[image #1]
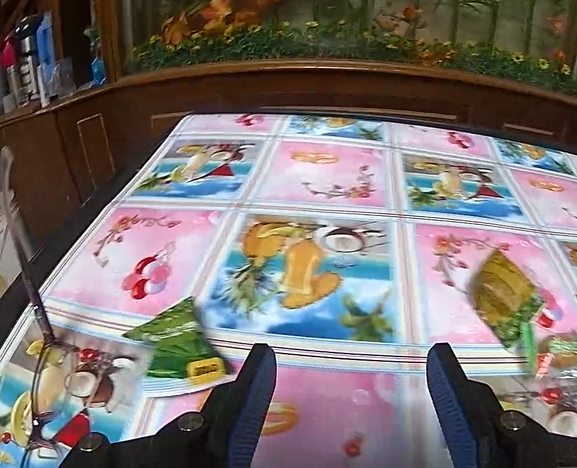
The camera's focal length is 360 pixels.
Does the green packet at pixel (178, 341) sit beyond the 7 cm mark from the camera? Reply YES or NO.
YES

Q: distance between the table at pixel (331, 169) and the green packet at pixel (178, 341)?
26.4 cm

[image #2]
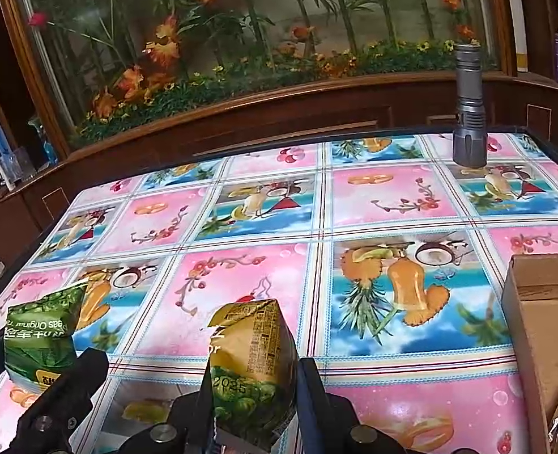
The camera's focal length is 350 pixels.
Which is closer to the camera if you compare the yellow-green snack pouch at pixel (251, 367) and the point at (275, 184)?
the yellow-green snack pouch at pixel (251, 367)

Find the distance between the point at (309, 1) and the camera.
103.9 cm

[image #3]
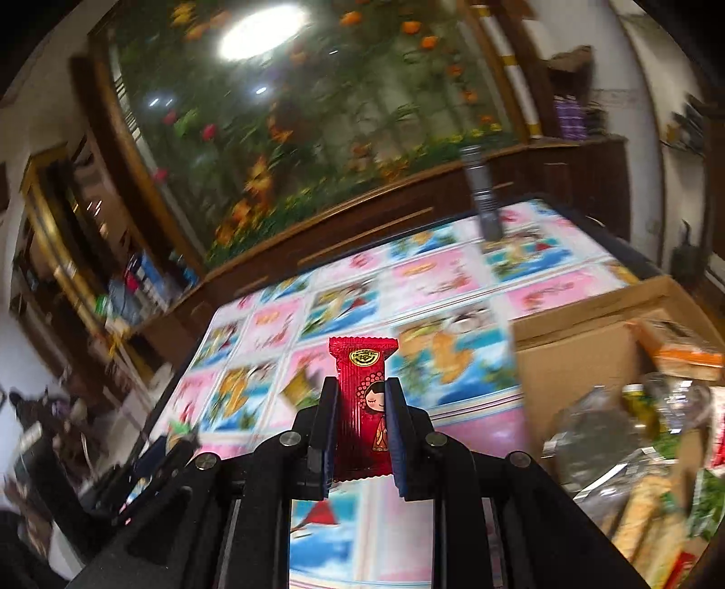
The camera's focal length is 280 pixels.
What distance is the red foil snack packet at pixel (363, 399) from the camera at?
11.4 cm

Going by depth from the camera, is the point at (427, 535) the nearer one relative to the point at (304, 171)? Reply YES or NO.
YES

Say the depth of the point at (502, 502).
6.0 cm

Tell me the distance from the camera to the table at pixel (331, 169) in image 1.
38.3 cm

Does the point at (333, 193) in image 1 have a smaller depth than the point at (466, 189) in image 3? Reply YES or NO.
YES

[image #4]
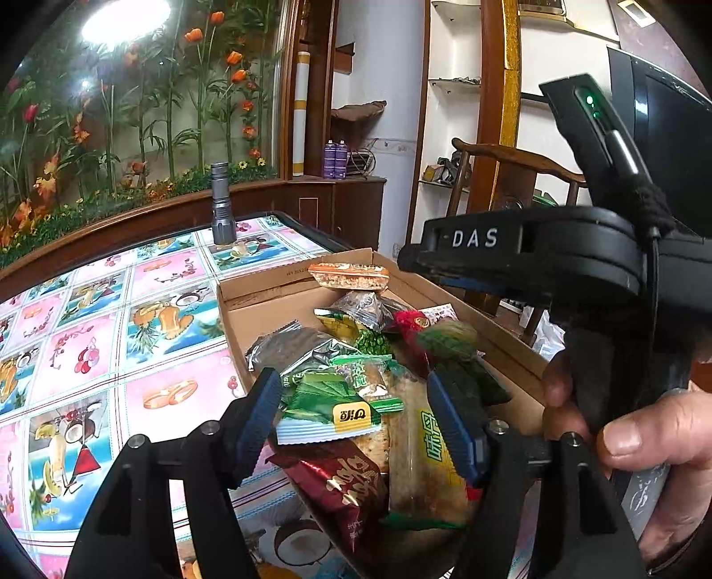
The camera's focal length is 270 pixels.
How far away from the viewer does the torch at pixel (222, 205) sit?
43.0 cm

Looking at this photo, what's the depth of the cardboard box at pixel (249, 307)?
28.9 cm

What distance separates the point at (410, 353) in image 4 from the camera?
22.0 cm

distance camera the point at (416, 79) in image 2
106.5 cm

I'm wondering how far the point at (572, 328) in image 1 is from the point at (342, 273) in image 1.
17.5 cm

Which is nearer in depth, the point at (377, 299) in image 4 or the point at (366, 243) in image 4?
the point at (377, 299) in image 4

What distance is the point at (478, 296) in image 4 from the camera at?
80.4 cm

